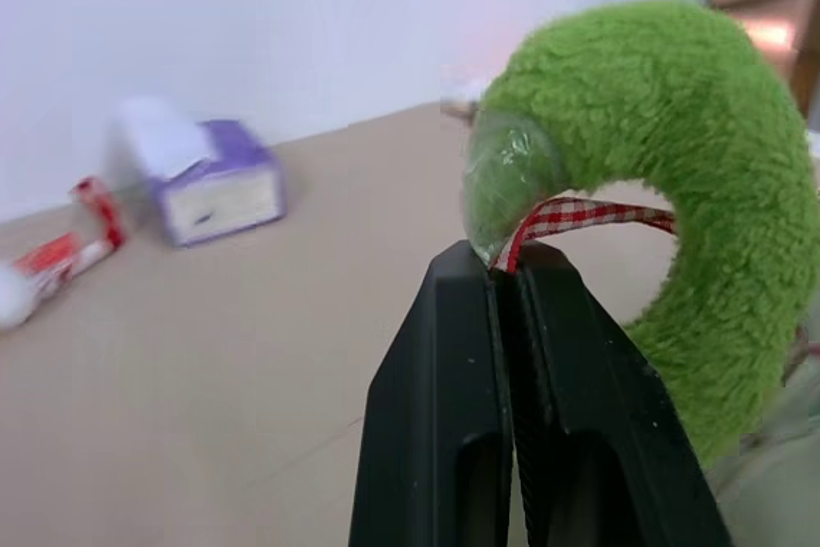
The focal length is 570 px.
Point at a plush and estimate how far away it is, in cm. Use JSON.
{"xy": [656, 92], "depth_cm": 8.2}
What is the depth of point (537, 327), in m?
0.070
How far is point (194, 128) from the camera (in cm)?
48.6
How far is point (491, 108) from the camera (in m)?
0.089
